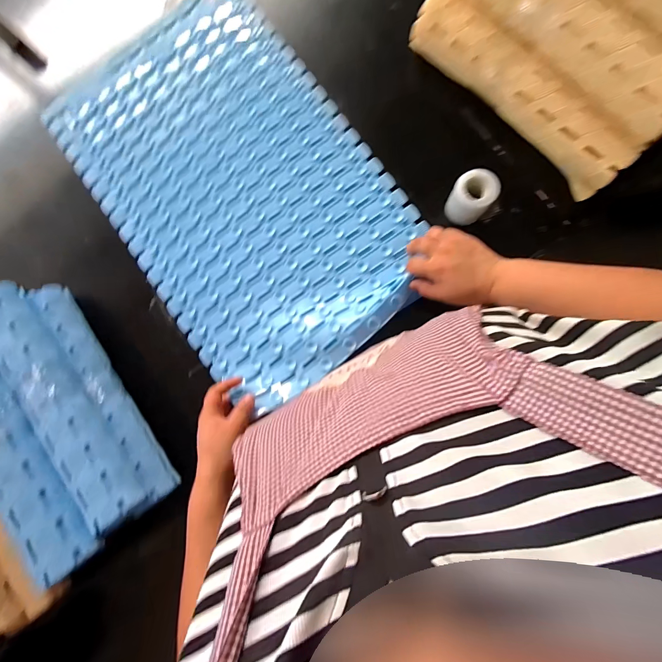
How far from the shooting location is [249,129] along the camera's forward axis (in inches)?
22.69

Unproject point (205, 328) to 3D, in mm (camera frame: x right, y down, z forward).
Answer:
(-214, -6, 548)

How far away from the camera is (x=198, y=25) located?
61.2cm

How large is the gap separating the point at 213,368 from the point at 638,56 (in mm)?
735

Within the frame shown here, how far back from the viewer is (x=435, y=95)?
567mm

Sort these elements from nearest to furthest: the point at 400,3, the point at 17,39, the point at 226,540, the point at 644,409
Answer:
the point at 644,409, the point at 226,540, the point at 400,3, the point at 17,39

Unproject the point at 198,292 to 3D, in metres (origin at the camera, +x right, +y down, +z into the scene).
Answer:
(-0.228, -0.068, 0.556)

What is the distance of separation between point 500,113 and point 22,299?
0.841 meters

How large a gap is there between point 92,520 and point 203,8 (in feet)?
2.937

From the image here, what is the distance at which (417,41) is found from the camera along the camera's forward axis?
21.93 inches

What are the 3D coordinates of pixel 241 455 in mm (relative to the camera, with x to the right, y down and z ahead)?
(-80, 112, 293)

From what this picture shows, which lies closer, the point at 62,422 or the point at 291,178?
the point at 62,422

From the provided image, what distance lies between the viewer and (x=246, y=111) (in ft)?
1.905

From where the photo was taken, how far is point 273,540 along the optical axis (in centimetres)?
22.0

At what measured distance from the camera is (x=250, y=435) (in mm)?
314

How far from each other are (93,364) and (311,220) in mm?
436

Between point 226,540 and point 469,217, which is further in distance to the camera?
point 469,217

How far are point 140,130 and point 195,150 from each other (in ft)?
0.407

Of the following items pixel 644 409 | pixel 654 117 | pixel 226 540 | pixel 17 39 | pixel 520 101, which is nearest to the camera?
pixel 644 409

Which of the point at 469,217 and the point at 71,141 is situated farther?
the point at 71,141

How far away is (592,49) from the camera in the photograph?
0.429m

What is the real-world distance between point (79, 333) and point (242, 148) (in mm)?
428

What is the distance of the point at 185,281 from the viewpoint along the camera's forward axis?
563mm
